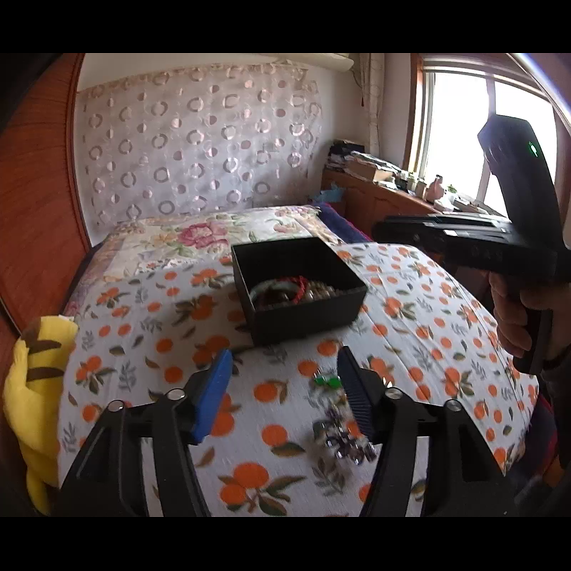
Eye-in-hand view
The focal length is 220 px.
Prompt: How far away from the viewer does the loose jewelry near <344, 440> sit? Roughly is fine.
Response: 0.14 m

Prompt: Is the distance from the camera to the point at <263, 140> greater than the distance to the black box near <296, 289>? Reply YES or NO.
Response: YES

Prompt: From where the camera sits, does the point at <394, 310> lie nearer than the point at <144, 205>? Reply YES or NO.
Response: YES

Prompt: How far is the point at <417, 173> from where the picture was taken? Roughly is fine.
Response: 1.53 m

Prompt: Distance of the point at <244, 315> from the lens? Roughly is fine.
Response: 0.26 m

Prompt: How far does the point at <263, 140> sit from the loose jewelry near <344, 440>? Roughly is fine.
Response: 2.17 m

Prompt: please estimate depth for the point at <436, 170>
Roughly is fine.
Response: 1.36 m

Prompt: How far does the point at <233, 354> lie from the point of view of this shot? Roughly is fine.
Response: 0.22 m

